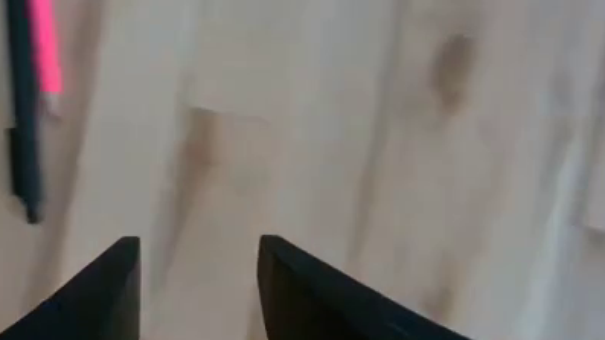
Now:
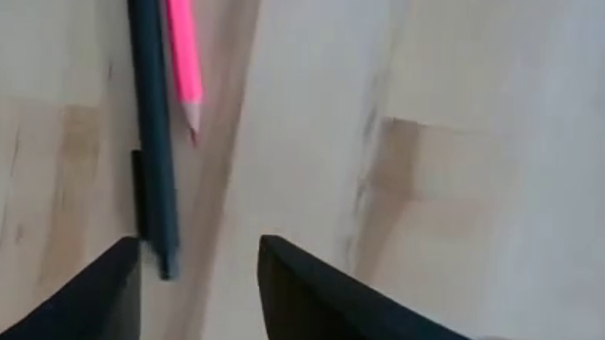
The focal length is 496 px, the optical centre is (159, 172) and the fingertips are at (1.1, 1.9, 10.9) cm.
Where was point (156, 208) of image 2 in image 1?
[26, 170]
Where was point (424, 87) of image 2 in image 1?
[218, 85]
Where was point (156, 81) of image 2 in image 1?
[26, 74]
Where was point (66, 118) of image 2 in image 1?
out of view
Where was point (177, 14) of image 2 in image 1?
[42, 19]
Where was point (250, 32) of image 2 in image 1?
[96, 42]
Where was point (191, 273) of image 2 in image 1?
[54, 218]
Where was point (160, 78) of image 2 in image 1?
[29, 72]
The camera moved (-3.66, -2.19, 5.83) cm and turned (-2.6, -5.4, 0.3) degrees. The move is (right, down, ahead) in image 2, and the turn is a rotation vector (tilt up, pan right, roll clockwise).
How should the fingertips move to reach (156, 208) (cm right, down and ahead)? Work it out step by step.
Same point in image 1: (26, 170)
Lens distortion: small
Without the rotation = (26, 170) rotated by (2.6, 5.4, -0.3) degrees = (75, 148)
Disparity in x = 75 - 156 = -81 px
Pixels from centre = 75 - 159 = -84 px
Depth = (focal length × move right - pixels from centre × move ahead) / disparity = (496 × (-3.66) - (-84) × 5.83) / (-81) = (-1815.36 - (-489.72)) / (-81) = -1325.64 / (-81) = 16.4 cm
Right of the camera = (x - centre x) × depth / focal length = (156 - 159) × 16.4 / 496 = -0.1 cm
Down from the camera = (y - centre y) × depth / focal length = (208 - 172) × 16.4 / 496 = 1.2 cm
Offset = (right, down, depth) - fingertips = (-0.1, 1.2, 16.4) - (1.1, 1.9, 10.9) = (-1.2, -0.7, 5.5) cm
Between the fingers? no
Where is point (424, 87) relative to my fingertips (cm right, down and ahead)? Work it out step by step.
Same point in image 1: (218, 85)
Lens distortion: small
Without the rotation = (218, 85) rotated by (2.6, 5.4, -0.3) degrees = (266, 60)
Disparity in x = 266 - 424 = -158 px
Pixels from centre = 266 - 159 = 107 px
Depth = (focal length × move right - pixels from centre × move ahead) / disparity = (496 × (-3.66) - 107 × 5.83) / (-158) = (-1815.36 - 623.81) / (-158) = -2439.17 / (-158) = 15.4 cm
Right of the camera = (x - centre x) × depth / focal length = (424 - 159) × 15.4 / 496 = 8.2 cm
Down from the camera = (y - centre y) × depth / focal length = (87 - 172) × 15.4 / 496 = -2.6 cm
Offset = (right, down, depth) - fingertips = (8.2, -2.6, 15.4) - (1.1, 1.9, 10.9) = (7.1, -4.5, 4.5) cm
Between the fingers? no
